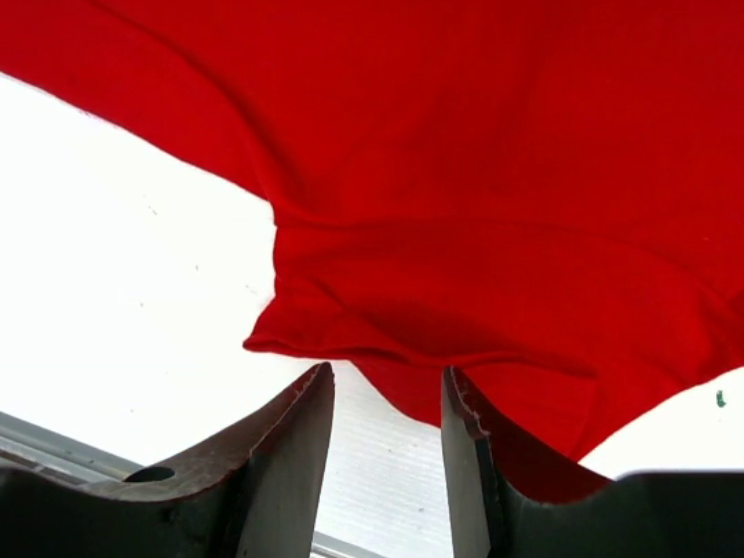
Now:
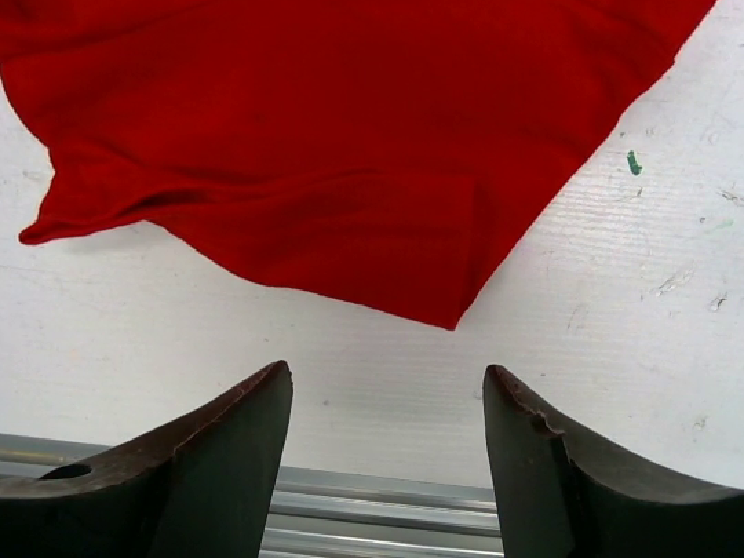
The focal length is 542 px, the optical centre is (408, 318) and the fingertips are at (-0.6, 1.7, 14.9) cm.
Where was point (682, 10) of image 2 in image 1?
out of view
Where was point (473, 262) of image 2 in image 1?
[581, 437]
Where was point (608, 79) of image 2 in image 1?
[718, 347]
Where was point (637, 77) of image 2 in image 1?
[740, 355]
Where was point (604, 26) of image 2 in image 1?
[724, 312]
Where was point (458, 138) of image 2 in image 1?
[594, 350]
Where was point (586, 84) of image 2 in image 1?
[700, 344]
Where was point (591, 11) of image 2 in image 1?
[717, 298]
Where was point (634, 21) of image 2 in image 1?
out of view
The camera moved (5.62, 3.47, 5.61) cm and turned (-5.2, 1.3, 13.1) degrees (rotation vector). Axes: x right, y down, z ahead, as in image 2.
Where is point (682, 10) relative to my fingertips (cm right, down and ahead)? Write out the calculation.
In image 1: out of view, so can't triangulate
Depth ≈ 14.1 cm
Right of the camera ≈ 7.3 cm
Down from the camera ≈ -8.1 cm
Offset = (right, down, depth) - fingertips = (7.3, -8.1, 14.1) - (-0.6, 1.7, 14.9) = (7.9, -9.8, -0.8) cm
Between the fingers? no
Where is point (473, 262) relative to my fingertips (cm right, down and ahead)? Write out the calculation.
In image 1: (581, 437)
Lens distortion: small
With the camera's turn undone = (581, 437) rotated by (5.2, -1.3, -13.1) degrees = (582, 346)
Parallax in x = 582 - 473 = 109 px
Pixels from centre = 582 - 408 = 174 px
Depth = (focal length × move right - pixels from centre × move ahead) / parallax = (542 × 5.62 - 174 × 5.61) / 109 = (3046.04 - 976.14) / 109 = 2069.9 / 109 = 19.0 cm
Right of the camera = (x - centre x) × depth / focal length = (473 - 408) × 19.0 / 542 = 2.3 cm
Down from the camera = (y - centre y) × depth / focal length = (262 - 318) × 19.0 / 542 = -2.0 cm
Offset = (right, down, depth) - fingertips = (2.3, -2.0, 19.0) - (-0.6, 1.7, 14.9) = (2.9, -3.7, 4.1) cm
Between the fingers? no
